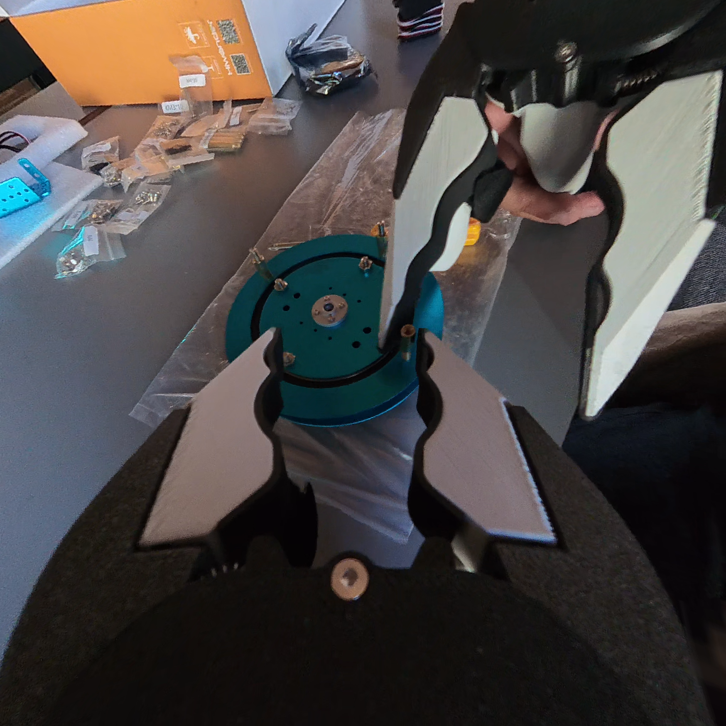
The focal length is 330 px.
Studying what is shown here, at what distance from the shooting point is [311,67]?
33.8cm

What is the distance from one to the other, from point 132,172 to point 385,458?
1.124 ft

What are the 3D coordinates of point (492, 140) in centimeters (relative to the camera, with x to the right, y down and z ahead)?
(4.8, -8.3, 12.6)

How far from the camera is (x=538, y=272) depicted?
20.8cm

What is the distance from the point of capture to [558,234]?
0.220m

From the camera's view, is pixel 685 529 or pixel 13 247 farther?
pixel 13 247

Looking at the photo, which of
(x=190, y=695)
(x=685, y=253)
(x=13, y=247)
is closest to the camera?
(x=190, y=695)

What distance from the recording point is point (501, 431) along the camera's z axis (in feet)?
0.277

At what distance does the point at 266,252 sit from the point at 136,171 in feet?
0.576

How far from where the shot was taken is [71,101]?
0.437 m

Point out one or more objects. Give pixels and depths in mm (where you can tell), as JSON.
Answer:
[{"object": "clear plastic bag", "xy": [344, 171]}, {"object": "blue bracket", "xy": [8, 197], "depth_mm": 301}, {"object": "teal metal disc", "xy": [331, 352], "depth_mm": 171}, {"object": "brass standoff", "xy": [407, 335], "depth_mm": 149}]

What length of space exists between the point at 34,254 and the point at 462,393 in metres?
0.384

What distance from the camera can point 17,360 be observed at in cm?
23.1

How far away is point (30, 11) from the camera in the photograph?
358mm

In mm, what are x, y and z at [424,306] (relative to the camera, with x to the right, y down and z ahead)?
(32, -30, 179)

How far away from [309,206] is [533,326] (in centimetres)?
18.4

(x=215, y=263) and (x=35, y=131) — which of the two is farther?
(x=35, y=131)

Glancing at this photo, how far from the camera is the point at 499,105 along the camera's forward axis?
14.2 cm
